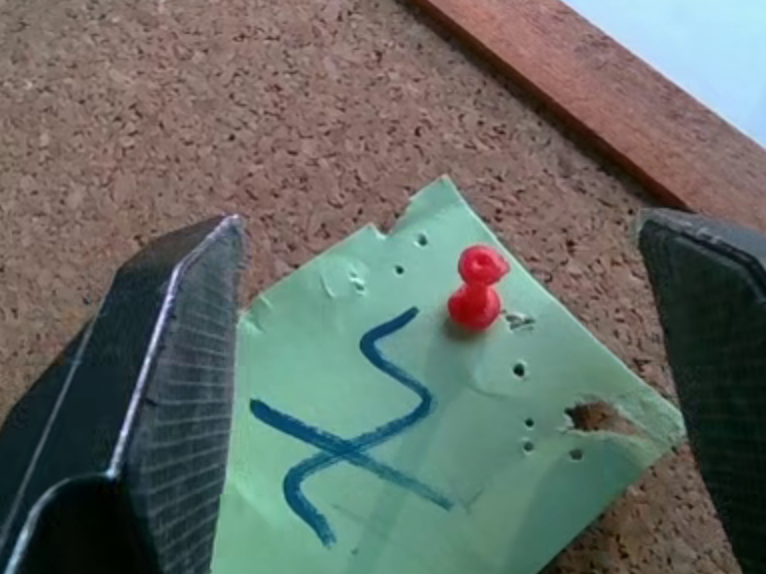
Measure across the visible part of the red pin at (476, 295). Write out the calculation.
Real size ~ 1.3 cm
Edge pixels: (470, 334), (485, 244)
Apparent size = sqrt((485 - 470)**2 + (334 - 244)**2) = 91 px
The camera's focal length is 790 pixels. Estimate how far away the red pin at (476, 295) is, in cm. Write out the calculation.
Depth = focal length * real size / apparent size = 790 * 1.3 / 91 = 11.3 cm
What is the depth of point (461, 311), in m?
0.112
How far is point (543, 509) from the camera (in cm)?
9.9
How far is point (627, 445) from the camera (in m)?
0.102
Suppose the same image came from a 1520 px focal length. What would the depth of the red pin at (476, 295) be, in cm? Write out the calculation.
Depth = focal length * real size / apparent size = 1520 * 1.3 / 91 = 21.7 cm
